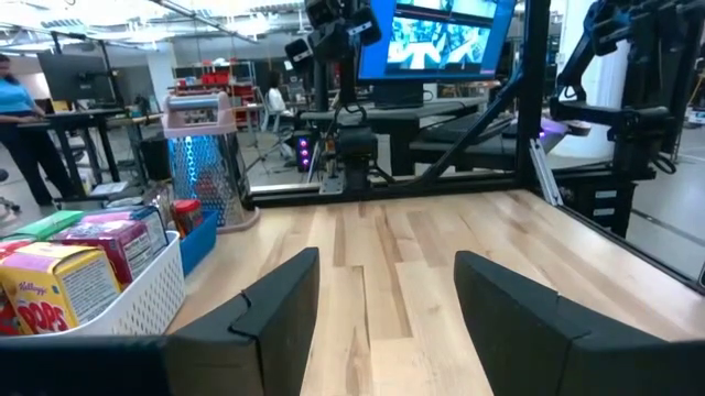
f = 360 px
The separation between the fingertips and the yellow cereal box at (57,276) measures 286mm.
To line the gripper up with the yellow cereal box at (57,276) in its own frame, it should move 236mm left and 90mm down.
